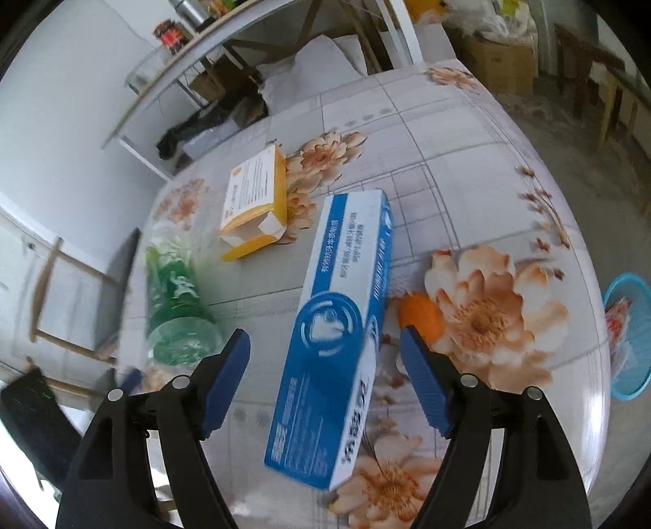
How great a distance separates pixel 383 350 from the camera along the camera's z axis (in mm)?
156

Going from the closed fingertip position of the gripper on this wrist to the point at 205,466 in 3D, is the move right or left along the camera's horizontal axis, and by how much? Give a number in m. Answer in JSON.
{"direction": "left", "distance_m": 0.030}

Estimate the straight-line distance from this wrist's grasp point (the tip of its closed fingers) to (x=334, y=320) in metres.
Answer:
0.02

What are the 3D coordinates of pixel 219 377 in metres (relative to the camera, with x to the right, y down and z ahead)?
(-0.037, 0.039, 0.078)

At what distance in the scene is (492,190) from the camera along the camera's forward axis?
0.16 meters

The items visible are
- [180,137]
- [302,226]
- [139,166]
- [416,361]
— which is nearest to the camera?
[416,361]

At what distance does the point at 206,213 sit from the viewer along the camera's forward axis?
13.50 inches

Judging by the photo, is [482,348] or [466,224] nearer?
[482,348]

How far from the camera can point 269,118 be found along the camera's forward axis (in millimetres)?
394

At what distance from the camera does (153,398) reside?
6.7 cm

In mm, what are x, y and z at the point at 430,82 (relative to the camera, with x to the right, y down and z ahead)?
(150, -260, 252)

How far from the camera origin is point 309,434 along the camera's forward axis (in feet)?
0.39

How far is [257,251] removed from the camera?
0.25 m

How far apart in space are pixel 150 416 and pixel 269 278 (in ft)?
0.57

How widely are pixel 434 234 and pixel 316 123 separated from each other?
249 mm

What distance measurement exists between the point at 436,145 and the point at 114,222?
5.204 feet

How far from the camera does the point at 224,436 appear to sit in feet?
0.57

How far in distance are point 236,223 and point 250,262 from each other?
0.139 ft

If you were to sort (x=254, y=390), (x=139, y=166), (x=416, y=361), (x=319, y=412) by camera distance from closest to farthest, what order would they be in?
(x=416, y=361) → (x=319, y=412) → (x=254, y=390) → (x=139, y=166)

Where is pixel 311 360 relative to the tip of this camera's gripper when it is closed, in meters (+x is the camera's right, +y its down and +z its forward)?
(-0.007, 0.017, 0.010)

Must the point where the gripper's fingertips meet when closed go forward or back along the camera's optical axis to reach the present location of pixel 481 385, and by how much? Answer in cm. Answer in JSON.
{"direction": "back", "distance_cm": 6.3}

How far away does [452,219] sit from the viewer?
0.17m

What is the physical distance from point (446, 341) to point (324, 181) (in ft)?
0.63

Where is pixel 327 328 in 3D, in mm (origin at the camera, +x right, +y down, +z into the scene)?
(3, 35, 143)

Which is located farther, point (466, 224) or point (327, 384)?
point (466, 224)

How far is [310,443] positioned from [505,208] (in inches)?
8.20

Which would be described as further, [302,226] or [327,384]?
[302,226]
